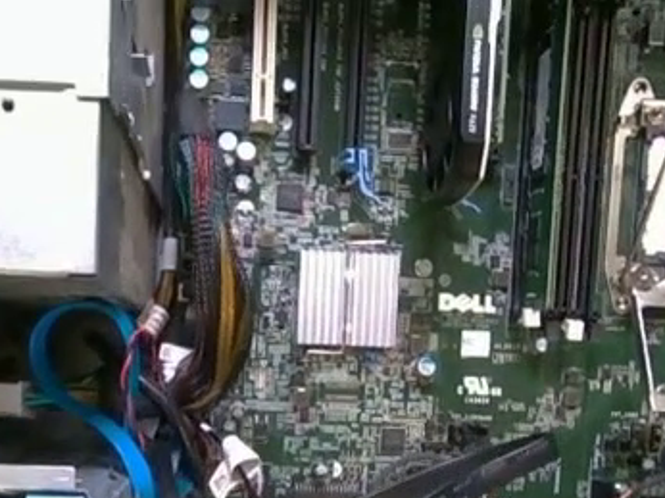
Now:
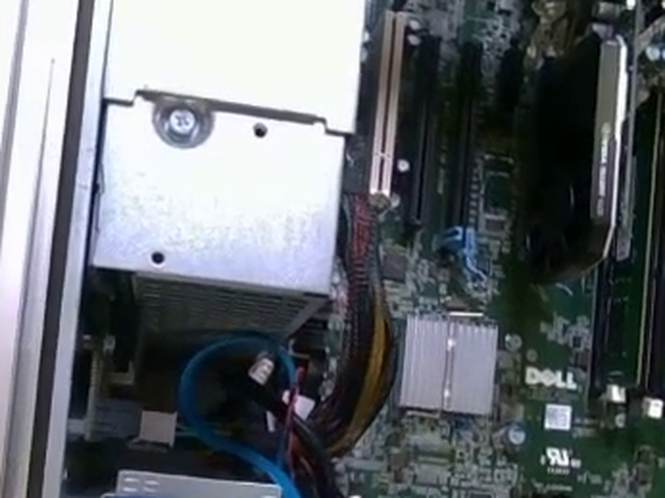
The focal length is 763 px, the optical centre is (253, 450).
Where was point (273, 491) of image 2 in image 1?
[66, 472]
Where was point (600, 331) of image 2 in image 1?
[519, 248]
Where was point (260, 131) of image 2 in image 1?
[8, 105]
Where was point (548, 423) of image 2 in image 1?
[465, 351]
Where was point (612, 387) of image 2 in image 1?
[526, 310]
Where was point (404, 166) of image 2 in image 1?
[290, 85]
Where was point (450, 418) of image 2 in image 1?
[357, 352]
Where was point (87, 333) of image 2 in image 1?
out of view
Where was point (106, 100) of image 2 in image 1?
out of view
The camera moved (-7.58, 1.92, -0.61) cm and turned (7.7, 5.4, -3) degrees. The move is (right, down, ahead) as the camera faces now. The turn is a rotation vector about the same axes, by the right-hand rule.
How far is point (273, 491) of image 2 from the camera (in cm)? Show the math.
In image 1: (66, 472)
Lens distortion: small
Corrected for the turn = (66, 472) rotated by (-7.7, -5.4, 3) degrees = (-19, 566)
Parallax in x = -19 - 273 = -292 px
Pixels from centre = -19 - 253 = -272 px
Depth = (focal length * move right - pixels from centre * move ahead) / parallax = (763 * (-7.58) - (-272) * (-0.61)) / (-292) = (-5783.54 - 165.92) / (-292) = -5949.46 / (-292) = 20.4 cm
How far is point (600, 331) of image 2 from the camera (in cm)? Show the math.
In image 1: (519, 248)
Lens distortion: small
Corrected for the turn = (519, 248) rotated by (-7.7, -5.4, 3) degrees = (442, 370)
Parallax in x = 442 - 600 = -158 px
Pixels from centre = 442 - 253 = 189 px
Depth = (focal length * move right - pixels from centre * move ahead) / parallax = (763 * (-7.58) - 189 * (-0.61)) / (-158) = (-5783.54 - (-115.29)) / (-158) = -5668.25 / (-158) = 35.9 cm
